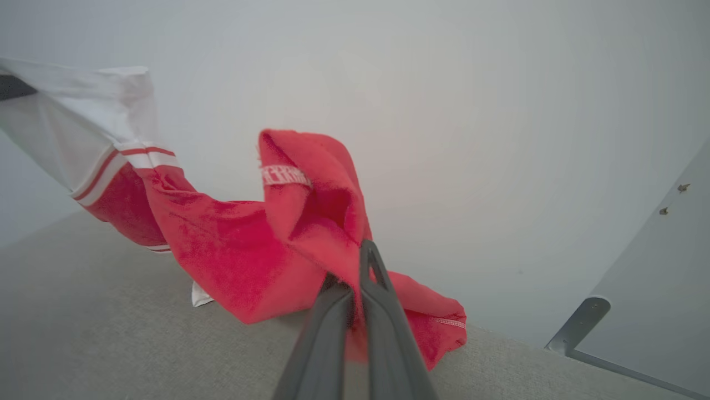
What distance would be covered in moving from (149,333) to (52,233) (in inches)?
11.91

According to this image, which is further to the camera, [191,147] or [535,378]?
[191,147]

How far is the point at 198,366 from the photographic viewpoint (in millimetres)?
251

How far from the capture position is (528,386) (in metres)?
0.254

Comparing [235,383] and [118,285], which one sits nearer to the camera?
[235,383]

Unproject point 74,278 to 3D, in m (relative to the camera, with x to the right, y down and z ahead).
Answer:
(-0.354, 0.100, 0.332)

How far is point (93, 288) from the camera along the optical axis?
0.321 meters

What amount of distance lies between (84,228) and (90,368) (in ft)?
0.911

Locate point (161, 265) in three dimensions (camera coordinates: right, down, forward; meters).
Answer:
(-0.257, 0.089, 0.360)

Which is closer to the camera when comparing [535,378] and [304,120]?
[535,378]

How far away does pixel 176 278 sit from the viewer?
1.118ft

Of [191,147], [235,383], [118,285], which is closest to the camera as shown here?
[235,383]

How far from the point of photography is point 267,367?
0.822ft

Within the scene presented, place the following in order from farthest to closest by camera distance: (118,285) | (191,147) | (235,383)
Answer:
(191,147), (118,285), (235,383)

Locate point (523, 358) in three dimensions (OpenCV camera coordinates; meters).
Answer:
(0.178, 0.167, 0.280)

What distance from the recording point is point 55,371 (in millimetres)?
237

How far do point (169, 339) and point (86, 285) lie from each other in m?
0.155

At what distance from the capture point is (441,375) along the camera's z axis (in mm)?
259

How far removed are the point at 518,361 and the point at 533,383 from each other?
0.073 ft

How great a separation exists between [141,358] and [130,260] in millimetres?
165

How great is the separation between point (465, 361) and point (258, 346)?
0.208 metres

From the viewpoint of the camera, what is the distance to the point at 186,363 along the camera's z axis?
25.3 cm

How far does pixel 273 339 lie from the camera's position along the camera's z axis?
277mm
